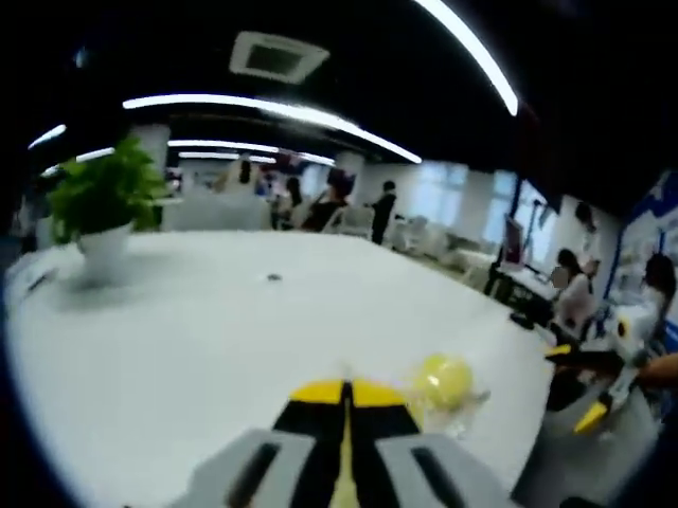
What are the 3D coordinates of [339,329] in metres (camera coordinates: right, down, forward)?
(-0.015, 0.093, 0.375)

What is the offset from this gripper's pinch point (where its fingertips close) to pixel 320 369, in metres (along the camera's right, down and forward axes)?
(-0.034, 0.075, 0.151)

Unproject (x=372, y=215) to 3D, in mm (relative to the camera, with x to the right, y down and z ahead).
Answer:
(339, -853, 3049)

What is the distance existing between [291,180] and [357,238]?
6.135 feet

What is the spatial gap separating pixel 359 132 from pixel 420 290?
4410 mm

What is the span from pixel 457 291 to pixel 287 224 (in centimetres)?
244.8

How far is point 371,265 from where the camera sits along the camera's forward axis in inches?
31.80

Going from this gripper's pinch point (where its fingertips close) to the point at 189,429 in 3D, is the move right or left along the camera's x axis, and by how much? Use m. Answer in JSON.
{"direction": "left", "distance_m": 0.154}

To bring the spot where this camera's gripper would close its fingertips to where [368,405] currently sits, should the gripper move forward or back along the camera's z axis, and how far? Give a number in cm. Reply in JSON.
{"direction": "back", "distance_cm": 4.8}

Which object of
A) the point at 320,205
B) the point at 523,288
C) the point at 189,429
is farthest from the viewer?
the point at 320,205

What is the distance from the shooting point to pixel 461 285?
2.616ft

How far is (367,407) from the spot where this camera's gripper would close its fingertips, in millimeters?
50

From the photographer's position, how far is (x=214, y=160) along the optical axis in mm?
4285

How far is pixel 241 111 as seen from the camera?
10.844ft

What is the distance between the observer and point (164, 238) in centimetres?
63.0

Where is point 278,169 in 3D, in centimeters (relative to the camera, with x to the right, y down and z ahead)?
(-105.1, -158.4, 293.1)

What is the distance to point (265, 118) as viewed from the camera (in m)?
3.662

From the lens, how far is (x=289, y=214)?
2.747m

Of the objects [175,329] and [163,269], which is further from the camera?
[163,269]

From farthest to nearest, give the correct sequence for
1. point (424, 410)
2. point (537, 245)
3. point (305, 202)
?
point (537, 245) → point (305, 202) → point (424, 410)

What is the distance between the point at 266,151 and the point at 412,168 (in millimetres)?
3722

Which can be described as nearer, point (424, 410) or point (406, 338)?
point (424, 410)

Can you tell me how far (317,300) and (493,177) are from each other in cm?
465.4

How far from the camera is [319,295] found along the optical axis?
485mm

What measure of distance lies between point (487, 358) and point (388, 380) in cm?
23.0

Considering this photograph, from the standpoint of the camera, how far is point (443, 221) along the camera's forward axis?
4371 mm

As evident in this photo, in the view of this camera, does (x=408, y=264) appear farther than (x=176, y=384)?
Yes
